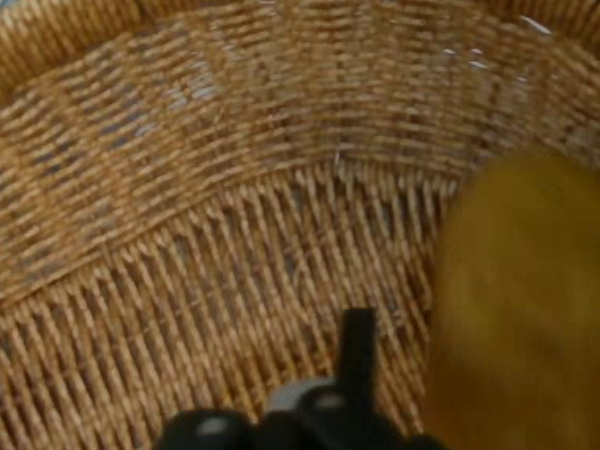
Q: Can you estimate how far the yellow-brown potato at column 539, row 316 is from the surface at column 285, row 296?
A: 0.079 m.
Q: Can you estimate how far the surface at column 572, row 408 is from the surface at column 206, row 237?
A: 0.121 m.
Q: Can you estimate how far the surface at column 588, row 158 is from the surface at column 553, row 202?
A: 0.020 m.
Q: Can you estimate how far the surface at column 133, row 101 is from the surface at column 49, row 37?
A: 0.035 m.
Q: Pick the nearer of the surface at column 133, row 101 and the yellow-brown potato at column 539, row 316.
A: The yellow-brown potato at column 539, row 316.
